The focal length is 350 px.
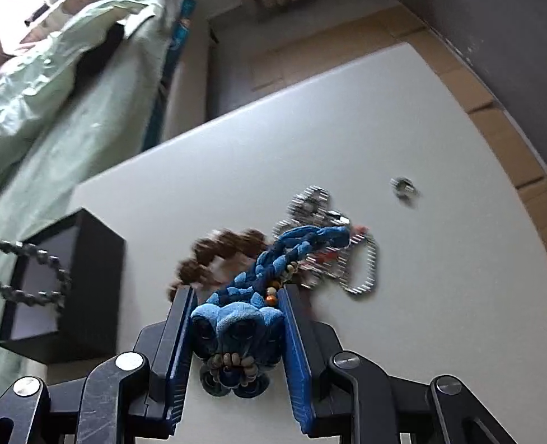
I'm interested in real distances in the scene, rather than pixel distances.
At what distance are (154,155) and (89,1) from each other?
1.582 metres

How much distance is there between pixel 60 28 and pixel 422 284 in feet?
6.460

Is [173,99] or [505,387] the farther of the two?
[173,99]

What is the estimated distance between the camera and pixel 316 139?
268 mm

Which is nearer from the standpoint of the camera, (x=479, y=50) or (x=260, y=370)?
(x=260, y=370)

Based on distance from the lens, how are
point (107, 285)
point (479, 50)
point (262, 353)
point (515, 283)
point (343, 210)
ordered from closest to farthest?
1. point (262, 353)
2. point (515, 283)
3. point (343, 210)
4. point (107, 285)
5. point (479, 50)

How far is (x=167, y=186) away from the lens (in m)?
0.317

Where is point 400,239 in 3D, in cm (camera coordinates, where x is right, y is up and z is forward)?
(7.6, -1.1, 19.6)

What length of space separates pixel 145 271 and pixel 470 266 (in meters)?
0.236

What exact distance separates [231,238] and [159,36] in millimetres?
865

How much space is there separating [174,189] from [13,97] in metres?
1.076

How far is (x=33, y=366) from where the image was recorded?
10.14 inches

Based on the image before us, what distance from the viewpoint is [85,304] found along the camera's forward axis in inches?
8.82

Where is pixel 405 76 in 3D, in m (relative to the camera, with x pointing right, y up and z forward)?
(0.114, 0.121, 0.259)

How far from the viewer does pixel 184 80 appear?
91.3 centimetres

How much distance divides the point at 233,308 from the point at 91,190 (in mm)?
352

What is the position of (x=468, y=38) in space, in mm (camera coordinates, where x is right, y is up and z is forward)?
(533, 470, 714)

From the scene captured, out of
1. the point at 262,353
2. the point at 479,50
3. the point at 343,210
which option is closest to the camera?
the point at 262,353

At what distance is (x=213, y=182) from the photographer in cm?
29.3

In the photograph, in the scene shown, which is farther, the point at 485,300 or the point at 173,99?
the point at 173,99

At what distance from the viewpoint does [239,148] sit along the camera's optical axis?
30.1cm

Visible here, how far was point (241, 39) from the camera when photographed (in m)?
1.411

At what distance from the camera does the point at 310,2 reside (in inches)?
53.88
